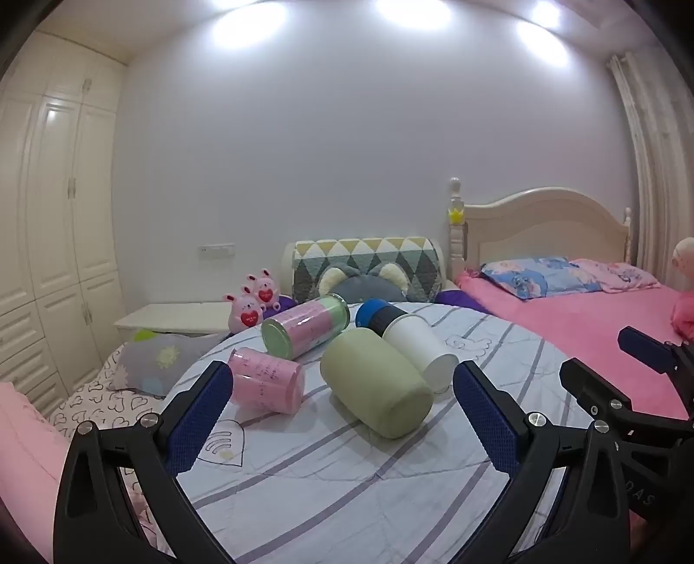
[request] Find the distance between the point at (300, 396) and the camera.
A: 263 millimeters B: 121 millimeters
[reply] A
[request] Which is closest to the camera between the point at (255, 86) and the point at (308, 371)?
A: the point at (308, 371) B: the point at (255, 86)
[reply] A
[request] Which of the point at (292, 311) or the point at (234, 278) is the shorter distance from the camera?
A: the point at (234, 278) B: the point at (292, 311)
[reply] B
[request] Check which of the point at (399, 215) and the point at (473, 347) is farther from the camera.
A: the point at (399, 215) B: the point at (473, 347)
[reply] A
